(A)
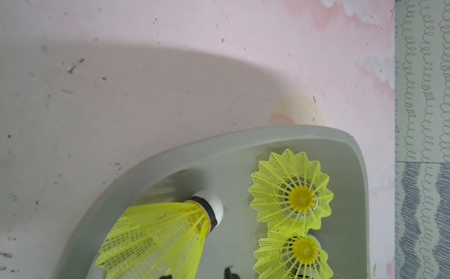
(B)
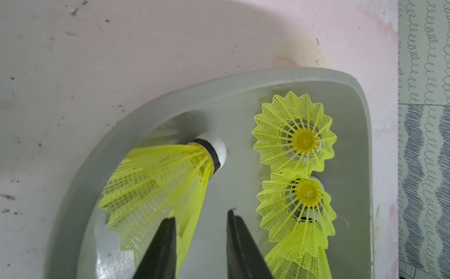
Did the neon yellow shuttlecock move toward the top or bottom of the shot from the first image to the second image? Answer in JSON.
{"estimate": "top"}
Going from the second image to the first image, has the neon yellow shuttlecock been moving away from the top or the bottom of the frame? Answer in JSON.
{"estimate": "the top"}
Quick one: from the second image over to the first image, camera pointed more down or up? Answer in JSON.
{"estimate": "up"}
